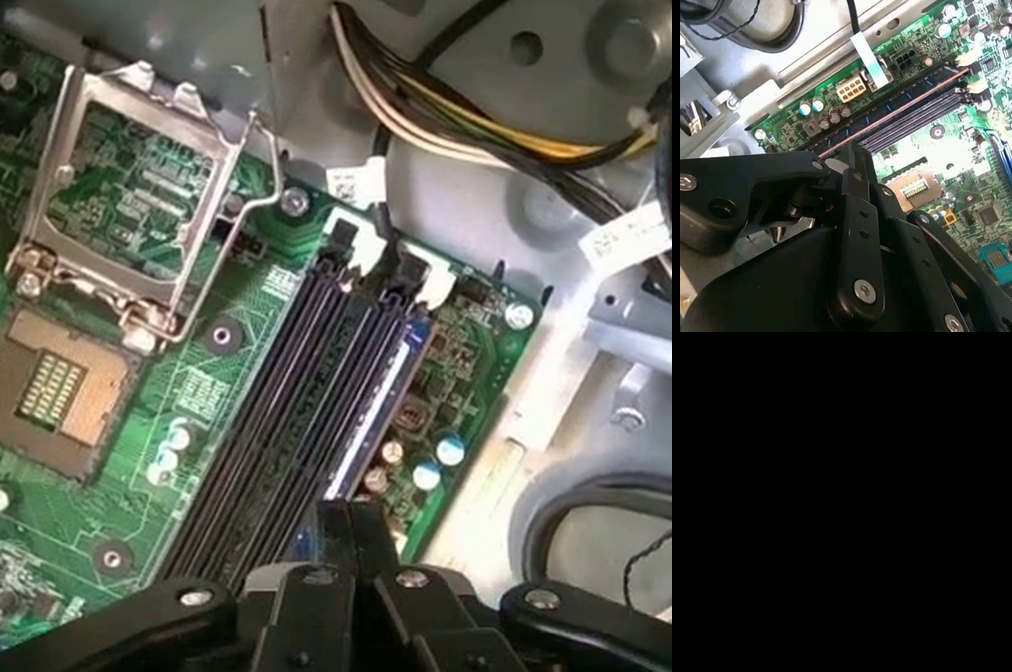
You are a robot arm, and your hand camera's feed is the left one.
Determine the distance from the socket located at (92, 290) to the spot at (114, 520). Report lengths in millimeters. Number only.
69

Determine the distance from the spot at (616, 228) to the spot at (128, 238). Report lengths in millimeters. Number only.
131

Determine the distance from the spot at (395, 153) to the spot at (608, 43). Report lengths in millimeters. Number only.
71

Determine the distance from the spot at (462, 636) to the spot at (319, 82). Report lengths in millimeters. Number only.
167

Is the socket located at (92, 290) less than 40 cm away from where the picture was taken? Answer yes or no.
yes

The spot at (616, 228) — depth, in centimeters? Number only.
19.7

